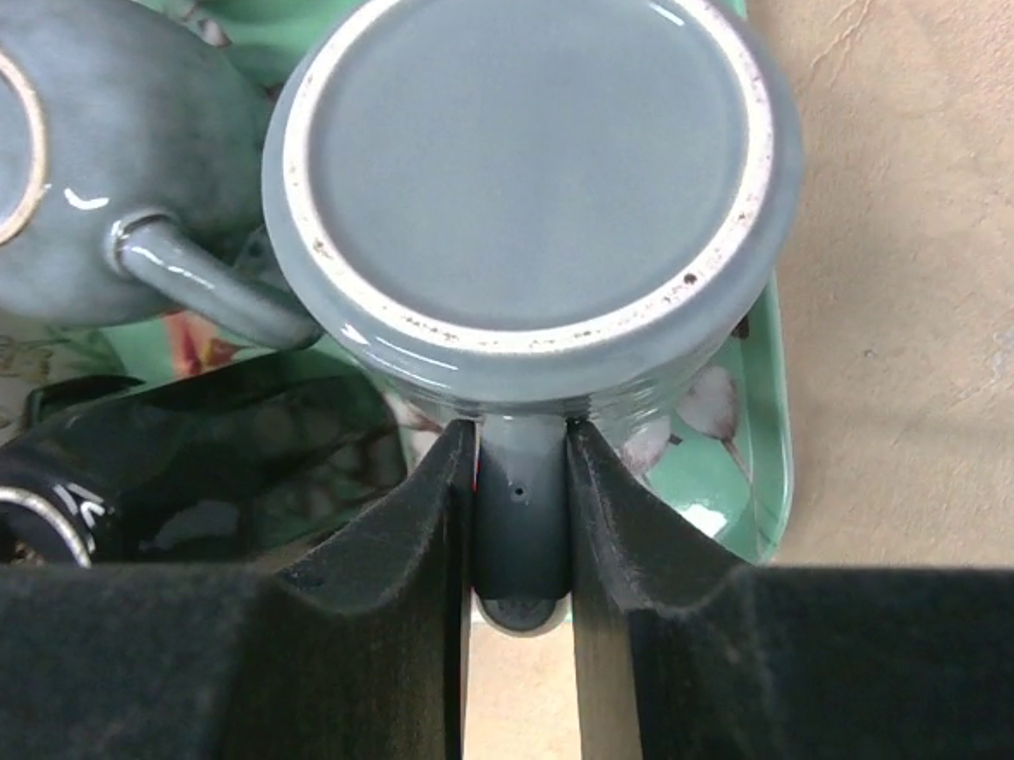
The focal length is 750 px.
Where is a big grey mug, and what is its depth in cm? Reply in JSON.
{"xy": [79, 122], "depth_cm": 18.1}
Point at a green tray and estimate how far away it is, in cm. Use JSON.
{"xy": [272, 21], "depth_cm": 25.6}
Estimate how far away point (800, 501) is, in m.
0.23
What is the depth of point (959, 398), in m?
0.21
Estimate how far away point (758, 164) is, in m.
0.13
